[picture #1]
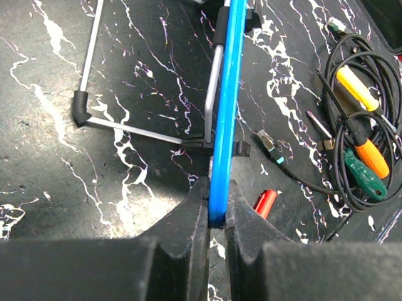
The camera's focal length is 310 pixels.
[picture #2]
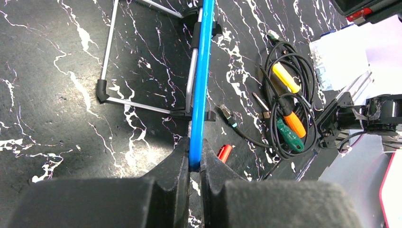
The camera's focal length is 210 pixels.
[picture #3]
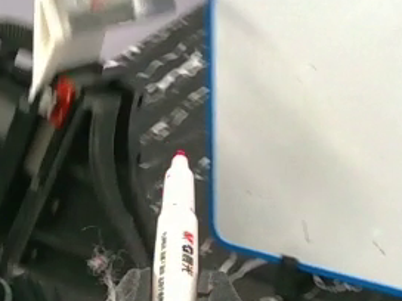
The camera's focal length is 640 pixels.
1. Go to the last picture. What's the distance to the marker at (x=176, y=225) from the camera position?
around 15.2 cm
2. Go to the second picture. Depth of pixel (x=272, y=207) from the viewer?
around 3.7 cm
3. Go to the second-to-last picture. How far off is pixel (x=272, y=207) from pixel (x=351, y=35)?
around 72.8 cm
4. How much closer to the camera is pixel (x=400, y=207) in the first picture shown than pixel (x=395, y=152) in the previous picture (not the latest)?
27.5 cm
